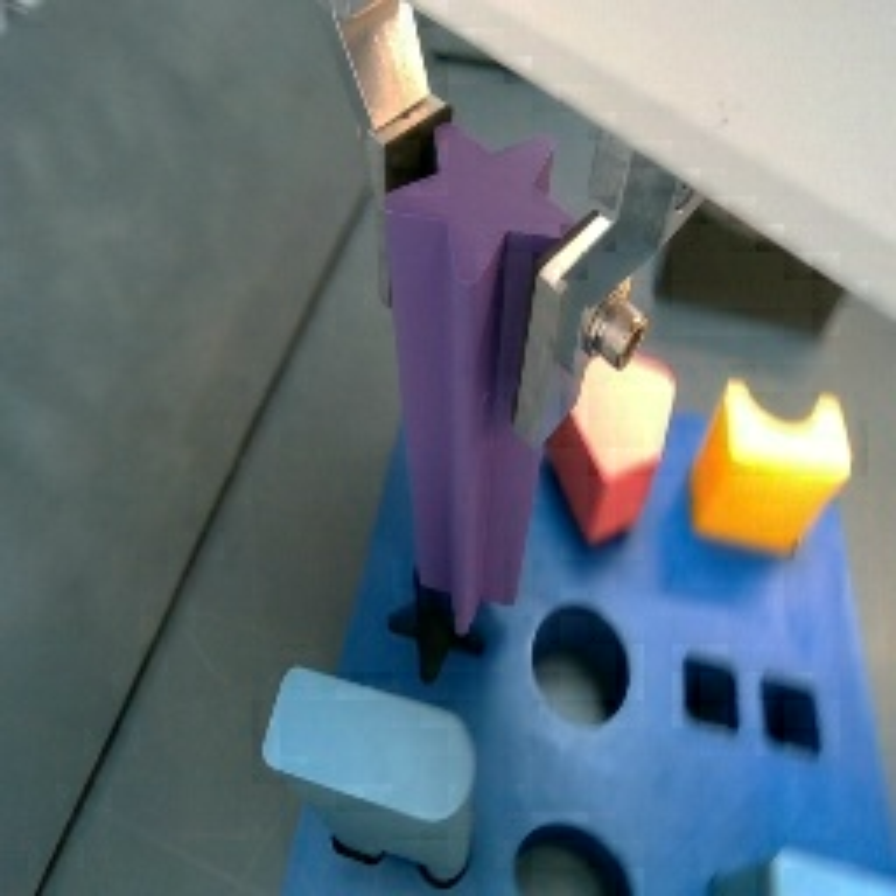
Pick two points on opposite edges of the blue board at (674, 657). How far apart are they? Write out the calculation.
Actual span ~ 20.9 cm
Edge pixels: (392, 689), (854, 637)
Apparent span = sqrt((854 - 392)**2 + (689 - 637)**2) = 465 px
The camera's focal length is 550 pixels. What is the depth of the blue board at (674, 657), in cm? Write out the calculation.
Depth = focal length * actual span / apparent span = 550 * 20.9 / 465 = 24.7 cm
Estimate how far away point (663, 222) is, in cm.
9.3
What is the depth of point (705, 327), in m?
0.402
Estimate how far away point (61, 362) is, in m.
0.295
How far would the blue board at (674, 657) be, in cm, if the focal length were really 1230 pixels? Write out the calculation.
Depth = focal length * actual span / apparent span = 1230 * 20.9 / 465 = 55.3 cm
